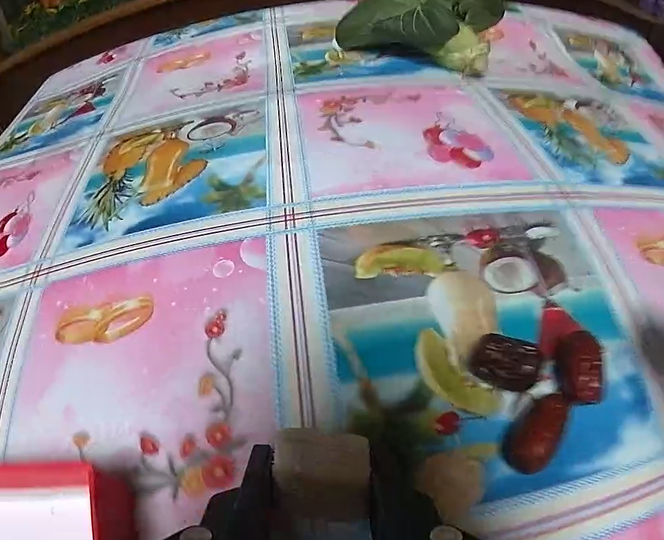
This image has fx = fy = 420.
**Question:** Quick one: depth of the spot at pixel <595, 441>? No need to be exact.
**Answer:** About 119 mm from the camera.

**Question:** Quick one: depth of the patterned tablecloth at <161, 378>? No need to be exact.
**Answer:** About 147 mm from the camera.

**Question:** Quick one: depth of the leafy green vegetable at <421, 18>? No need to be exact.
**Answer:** About 289 mm from the camera.

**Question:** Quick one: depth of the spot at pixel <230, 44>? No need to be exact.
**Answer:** About 365 mm from the camera.

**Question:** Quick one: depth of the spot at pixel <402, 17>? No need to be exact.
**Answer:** About 297 mm from the camera.

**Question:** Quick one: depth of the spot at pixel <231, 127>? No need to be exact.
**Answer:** About 264 mm from the camera.

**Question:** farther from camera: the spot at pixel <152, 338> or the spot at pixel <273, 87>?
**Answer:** The more distant is the spot at pixel <273, 87>.

